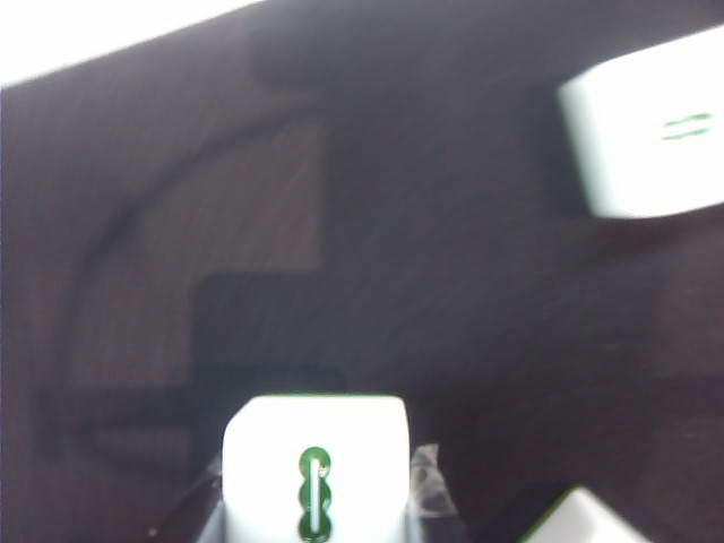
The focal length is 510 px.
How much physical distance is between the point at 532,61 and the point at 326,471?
0.101 meters

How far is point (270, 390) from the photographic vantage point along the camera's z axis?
12.9 centimetres

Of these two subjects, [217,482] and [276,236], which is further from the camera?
[276,236]

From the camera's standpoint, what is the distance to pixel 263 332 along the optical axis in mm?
127

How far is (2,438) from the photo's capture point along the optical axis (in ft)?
0.419

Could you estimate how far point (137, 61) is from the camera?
118 mm

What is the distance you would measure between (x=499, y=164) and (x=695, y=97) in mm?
41

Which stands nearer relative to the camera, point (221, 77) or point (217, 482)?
point (217, 482)

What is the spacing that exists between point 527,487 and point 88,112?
0.466ft

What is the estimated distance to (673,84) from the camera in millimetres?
102

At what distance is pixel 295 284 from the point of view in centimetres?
12.6

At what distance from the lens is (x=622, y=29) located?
122 mm

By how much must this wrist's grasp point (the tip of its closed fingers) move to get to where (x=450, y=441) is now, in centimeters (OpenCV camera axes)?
(3.0, 0.6, 3.8)

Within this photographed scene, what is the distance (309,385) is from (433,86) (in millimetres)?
79

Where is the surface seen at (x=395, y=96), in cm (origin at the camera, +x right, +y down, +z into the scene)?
(0.6, -4.2, 12.2)

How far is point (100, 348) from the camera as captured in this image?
12.6 cm

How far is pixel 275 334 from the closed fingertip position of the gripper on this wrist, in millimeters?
42

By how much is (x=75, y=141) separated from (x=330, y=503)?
99 millimetres

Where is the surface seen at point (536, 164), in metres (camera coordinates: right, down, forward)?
(0.040, -0.026, 0.125)

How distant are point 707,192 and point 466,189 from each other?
0.050 m

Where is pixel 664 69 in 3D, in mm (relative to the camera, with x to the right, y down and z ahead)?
(58, -40, 102)

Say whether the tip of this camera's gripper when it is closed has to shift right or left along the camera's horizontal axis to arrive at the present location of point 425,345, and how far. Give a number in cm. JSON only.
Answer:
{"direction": "right", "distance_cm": 2.3}

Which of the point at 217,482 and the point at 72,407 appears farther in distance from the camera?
the point at 72,407

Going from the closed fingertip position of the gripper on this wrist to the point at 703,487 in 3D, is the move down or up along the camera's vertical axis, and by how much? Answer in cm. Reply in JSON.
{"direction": "down", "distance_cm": 1.9}

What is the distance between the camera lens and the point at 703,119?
10.3cm
